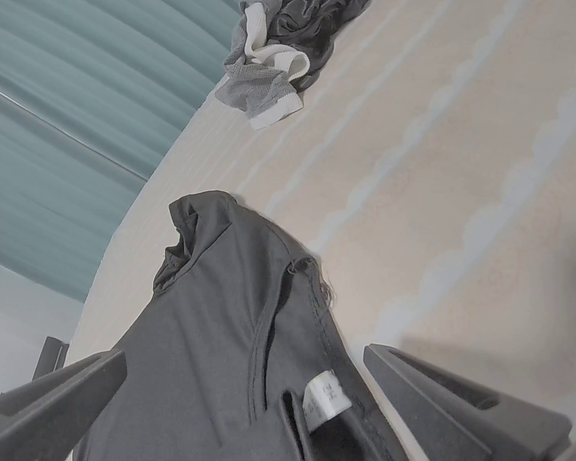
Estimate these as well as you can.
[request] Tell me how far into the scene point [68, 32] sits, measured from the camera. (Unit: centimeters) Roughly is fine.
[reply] 90 centimeters
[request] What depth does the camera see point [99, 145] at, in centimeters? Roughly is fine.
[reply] 137 centimeters
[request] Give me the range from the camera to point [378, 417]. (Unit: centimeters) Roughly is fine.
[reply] 10 centimeters
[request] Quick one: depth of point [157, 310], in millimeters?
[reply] 310 millimeters
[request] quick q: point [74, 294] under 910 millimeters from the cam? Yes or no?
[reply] no
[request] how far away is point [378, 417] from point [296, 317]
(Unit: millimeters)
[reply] 76 millimeters
